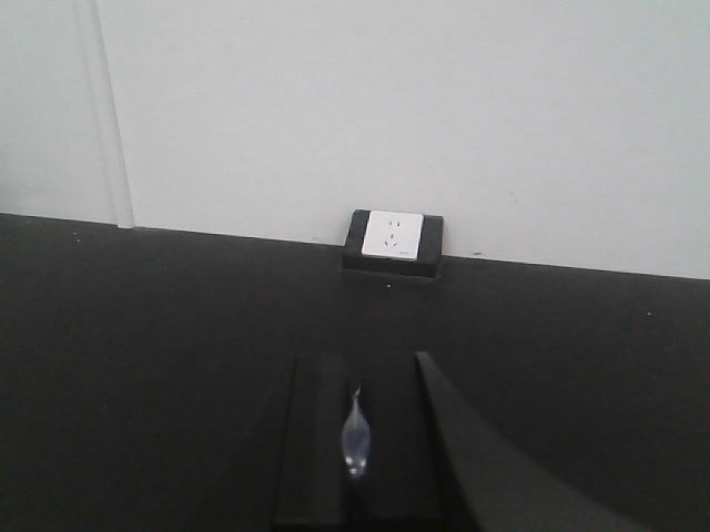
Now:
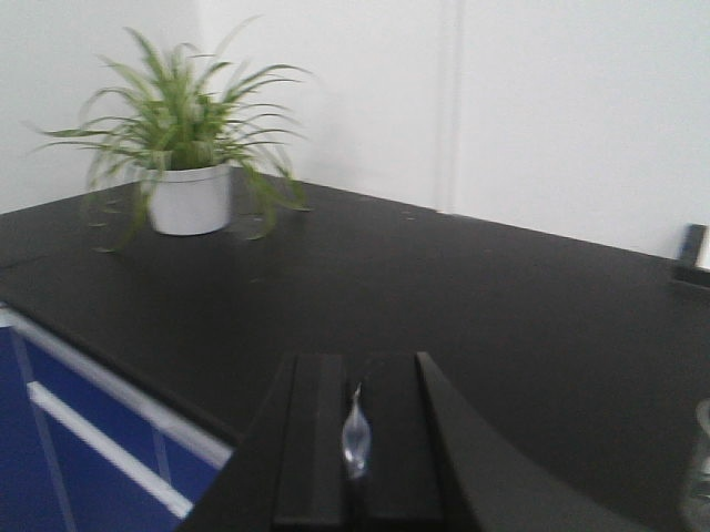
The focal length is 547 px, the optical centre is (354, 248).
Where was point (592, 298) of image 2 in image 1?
[260, 303]
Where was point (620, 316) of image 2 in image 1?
[283, 318]
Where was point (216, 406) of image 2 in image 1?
out of view
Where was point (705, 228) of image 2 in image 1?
[368, 213]
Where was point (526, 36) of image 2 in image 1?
[165, 24]
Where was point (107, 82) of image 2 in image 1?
out of view
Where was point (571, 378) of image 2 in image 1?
[210, 408]
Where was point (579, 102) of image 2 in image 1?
[234, 96]
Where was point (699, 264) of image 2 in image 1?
[364, 250]
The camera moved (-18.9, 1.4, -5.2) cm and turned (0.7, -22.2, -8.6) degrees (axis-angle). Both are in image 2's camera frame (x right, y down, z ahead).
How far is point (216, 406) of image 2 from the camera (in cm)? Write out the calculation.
Same point in image 1: out of view, so can't triangulate
Depth by eye ≈ 57.6 cm
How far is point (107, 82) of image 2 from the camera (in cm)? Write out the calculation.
Same point in image 1: out of view, so can't triangulate
Depth by eye ≈ 123.4 cm
